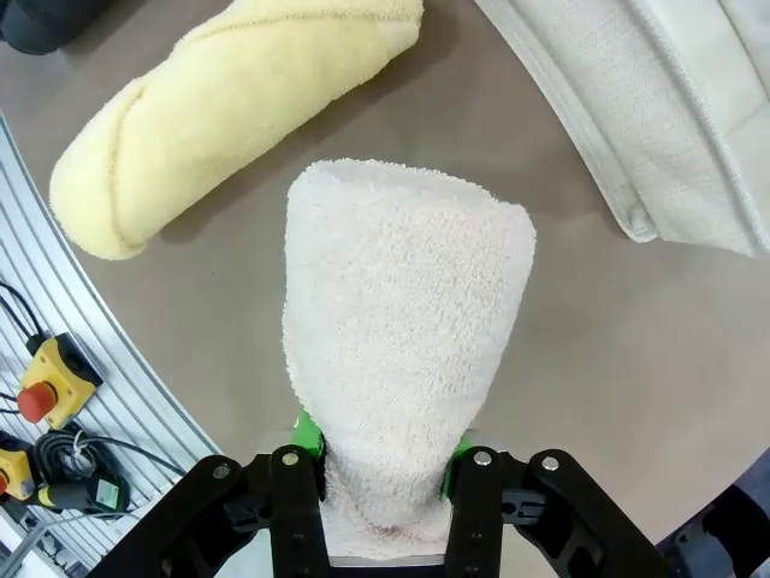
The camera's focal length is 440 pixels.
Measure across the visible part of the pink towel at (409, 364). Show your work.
True size ≈ 5.6 cm
Edge pixels: (283, 348), (494, 376)
Size in pixels = √((494 - 283)² + (376 - 348)²) = 213 px
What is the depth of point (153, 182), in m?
0.188
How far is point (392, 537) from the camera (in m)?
0.114
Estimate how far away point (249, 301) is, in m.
0.266
